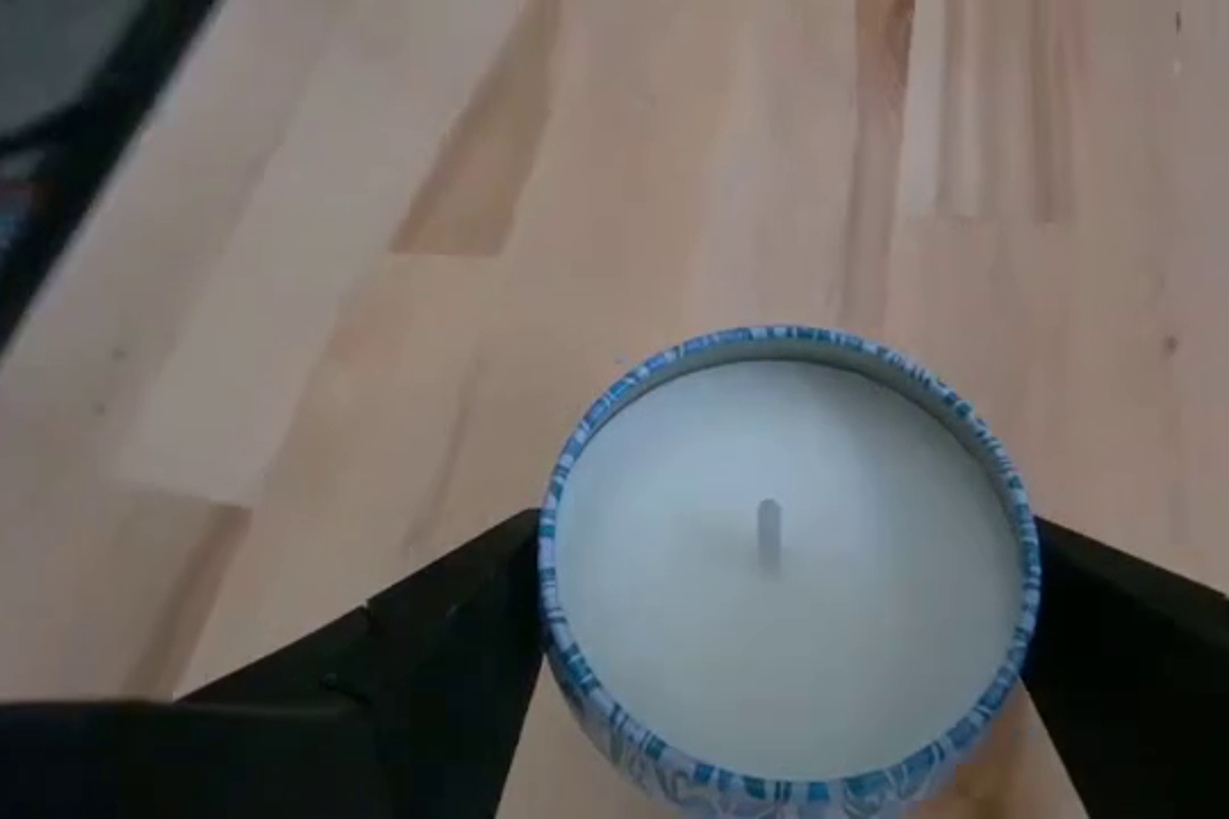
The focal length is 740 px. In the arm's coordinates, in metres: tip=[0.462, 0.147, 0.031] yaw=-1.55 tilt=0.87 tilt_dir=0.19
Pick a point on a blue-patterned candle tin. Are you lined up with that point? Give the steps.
Blue-patterned candle tin: pixel (781, 547)
Where the gripper would land if it went straight down: (786, 535)
Gap right in the picture ~ 0.000 m
Gap up in the picture ~ -0.005 m
Picture right, in the arm's axes = (cos(yaw), sin(yaw)) = (cos(-1.55), sin(-1.55)) = (0.021, -1.000)
Picture up, in the arm's axes = (-sin(yaw), cos(yaw)) = (1.000, 0.021)
Move = gap right * picture right + gap up * picture up = 0.000 * (0.021, -1.000) + (-0.005) * (1.000, 0.021) = (-0.005, 0.000) m
New position = tip + move = (0.462, 0.147) + (-0.005, 0.000) = (0.457, 0.147) m
Length of the move = sqrt((-0.005)**2 + 0.000**2) = 0.005 m
Lined up (within 0.02 m)? 0.005 < 0.02, so yes
